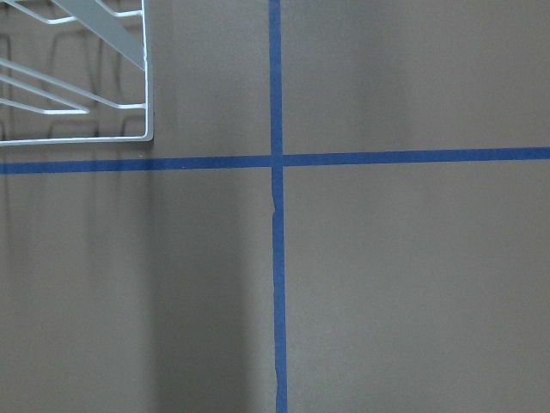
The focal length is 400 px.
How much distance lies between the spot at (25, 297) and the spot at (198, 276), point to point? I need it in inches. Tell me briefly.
Around 6.2 inches.
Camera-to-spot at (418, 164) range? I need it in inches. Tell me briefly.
Approximately 13.0 inches.
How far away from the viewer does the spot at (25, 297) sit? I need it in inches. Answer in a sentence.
The camera is 13.9 inches from the spot at (25, 297).
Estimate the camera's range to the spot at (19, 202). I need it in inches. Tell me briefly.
Roughly 13.9 inches from the viewpoint.
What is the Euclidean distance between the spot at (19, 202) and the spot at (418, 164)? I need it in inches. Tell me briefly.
Roughly 13.7 inches in a straight line.
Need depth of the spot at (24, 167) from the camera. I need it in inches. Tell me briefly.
Maybe 13.8 inches.
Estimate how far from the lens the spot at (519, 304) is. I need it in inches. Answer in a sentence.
It's 12.9 inches away.
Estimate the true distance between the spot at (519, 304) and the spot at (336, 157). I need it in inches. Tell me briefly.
Estimated: 7.6 inches.
